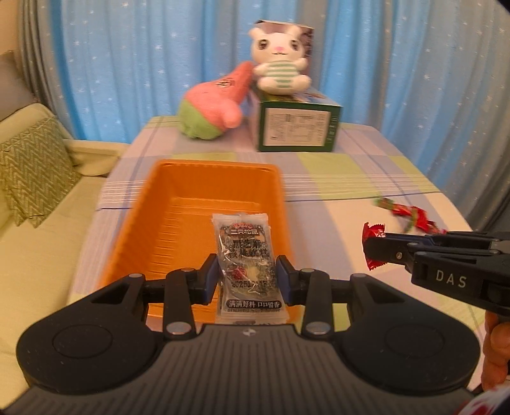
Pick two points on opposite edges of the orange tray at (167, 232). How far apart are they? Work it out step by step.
Actual size: about 22.4 cm
Edges: (123, 224), (284, 202)
Size in the image = sqrt((284 - 123)^2 + (224 - 202)^2) = 162 px
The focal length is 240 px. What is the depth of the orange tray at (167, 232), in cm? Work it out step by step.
Depth = focal length * actual size / size in the image = 240 * 22.4 / 162 = 33.2 cm
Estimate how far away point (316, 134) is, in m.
0.56
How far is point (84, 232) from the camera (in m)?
0.75
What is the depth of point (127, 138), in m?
1.10
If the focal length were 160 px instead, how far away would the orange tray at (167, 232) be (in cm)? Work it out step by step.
Depth = focal length * actual size / size in the image = 160 * 22.4 / 162 = 22.1 cm
